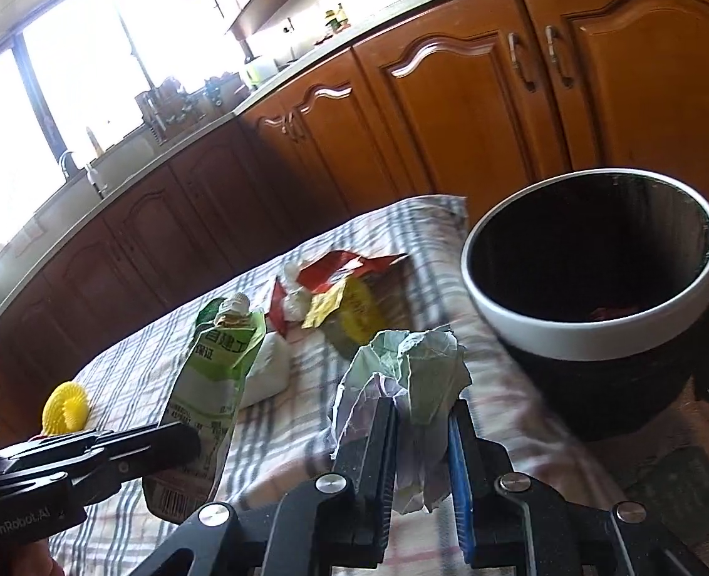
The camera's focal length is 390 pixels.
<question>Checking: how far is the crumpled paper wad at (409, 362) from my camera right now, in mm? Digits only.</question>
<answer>114</answer>
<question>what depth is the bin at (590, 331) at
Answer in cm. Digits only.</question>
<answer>17.8</answer>
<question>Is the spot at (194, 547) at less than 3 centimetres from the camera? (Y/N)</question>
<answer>N</answer>
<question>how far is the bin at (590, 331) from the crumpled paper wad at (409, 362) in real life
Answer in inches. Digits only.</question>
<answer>5.0</answer>
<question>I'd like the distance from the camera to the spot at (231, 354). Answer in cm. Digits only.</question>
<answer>18.2</answer>
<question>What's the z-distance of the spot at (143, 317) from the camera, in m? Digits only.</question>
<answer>1.472</answer>
